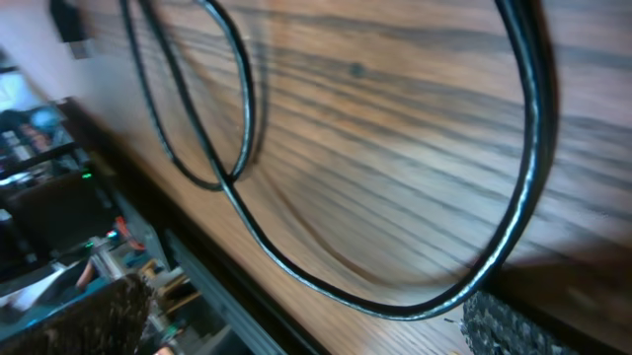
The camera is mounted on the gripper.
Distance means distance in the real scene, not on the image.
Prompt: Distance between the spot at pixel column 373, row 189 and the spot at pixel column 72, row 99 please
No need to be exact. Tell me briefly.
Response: roughly 39 cm

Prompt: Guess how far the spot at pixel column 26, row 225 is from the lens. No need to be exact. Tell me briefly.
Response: 25 cm from the camera.

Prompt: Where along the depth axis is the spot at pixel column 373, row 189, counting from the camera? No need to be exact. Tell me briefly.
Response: Estimated at 11 cm.

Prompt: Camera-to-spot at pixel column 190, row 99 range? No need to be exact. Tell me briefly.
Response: Looks like 16 cm.

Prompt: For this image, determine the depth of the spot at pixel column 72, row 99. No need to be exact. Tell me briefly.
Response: Somewhere near 35 cm.

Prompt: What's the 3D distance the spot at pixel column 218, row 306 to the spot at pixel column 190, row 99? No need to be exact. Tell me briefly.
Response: About 17 cm apart.

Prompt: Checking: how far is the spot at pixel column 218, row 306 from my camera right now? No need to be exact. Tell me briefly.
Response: Depth: 25 cm.

